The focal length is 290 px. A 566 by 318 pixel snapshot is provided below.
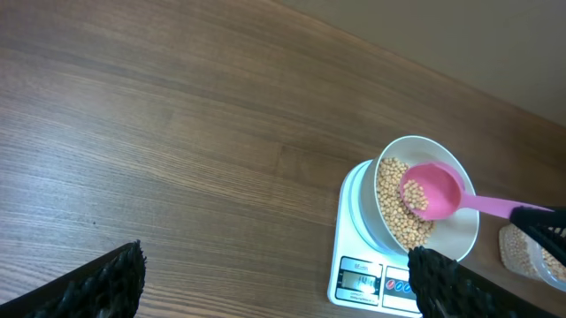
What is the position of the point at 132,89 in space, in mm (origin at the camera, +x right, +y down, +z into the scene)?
(-207, -96, 388)

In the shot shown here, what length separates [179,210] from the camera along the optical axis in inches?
14.11

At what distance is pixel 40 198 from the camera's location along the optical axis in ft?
1.03

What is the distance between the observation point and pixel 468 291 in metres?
0.07

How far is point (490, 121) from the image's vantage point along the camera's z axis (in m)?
0.62

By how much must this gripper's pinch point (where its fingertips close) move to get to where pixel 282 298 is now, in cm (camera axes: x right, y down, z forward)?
(-0.1, 14.3, 26.8)

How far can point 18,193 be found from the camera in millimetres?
310

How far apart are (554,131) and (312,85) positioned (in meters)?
0.64

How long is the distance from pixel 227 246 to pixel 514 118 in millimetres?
698

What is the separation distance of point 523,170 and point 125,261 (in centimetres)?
76.3

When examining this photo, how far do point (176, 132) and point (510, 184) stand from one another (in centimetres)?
64.0

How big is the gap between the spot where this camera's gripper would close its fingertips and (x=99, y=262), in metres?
0.05

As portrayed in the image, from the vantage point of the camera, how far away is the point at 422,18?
512 millimetres

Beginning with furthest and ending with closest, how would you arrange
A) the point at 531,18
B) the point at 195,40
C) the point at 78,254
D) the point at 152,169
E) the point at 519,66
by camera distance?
the point at 519,66 > the point at 531,18 > the point at 195,40 > the point at 152,169 > the point at 78,254

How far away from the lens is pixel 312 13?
542mm

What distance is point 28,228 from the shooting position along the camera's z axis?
0.994ft

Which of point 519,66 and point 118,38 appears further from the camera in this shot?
point 519,66

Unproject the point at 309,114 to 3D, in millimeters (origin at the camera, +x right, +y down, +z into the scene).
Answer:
(42, -74, 471)

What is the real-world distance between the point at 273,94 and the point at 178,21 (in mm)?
188

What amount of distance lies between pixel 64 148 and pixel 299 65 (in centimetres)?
36.2

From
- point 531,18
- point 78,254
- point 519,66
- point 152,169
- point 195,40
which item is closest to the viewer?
point 78,254

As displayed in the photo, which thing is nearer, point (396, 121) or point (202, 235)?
point (202, 235)

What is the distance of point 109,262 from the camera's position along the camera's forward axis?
7.8 cm

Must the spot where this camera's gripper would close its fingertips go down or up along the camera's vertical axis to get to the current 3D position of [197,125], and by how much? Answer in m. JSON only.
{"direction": "up", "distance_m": 0.081}

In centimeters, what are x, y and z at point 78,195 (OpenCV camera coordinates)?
(-23.7, 4.1, 32.8)

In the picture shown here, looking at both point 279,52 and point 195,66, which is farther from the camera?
point 279,52

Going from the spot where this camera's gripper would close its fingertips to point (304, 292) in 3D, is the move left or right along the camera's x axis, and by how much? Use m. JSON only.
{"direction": "right", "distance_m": 0.028}
